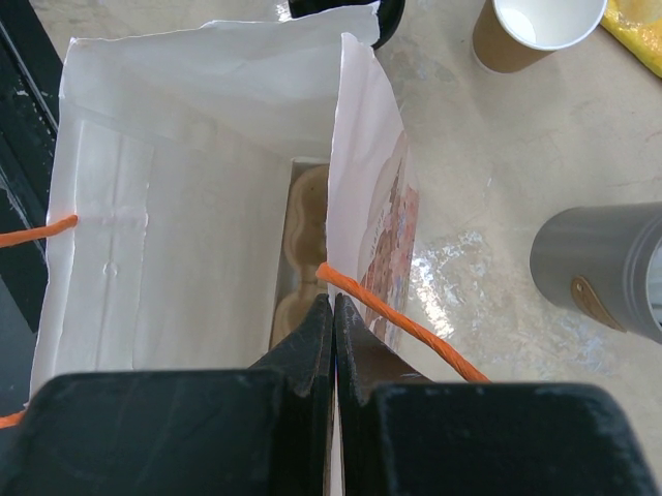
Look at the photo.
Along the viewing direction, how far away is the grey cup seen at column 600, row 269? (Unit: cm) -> 30.2 cm or so.
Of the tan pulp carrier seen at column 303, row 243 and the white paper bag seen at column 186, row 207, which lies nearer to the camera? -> The white paper bag is the nearer one.
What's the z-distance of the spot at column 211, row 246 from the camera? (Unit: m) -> That's 0.247 m.
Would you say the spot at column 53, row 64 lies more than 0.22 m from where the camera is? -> Yes
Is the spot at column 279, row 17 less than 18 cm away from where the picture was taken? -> No
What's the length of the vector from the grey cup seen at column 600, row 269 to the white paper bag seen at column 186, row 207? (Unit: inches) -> Roughly 11.5 in.
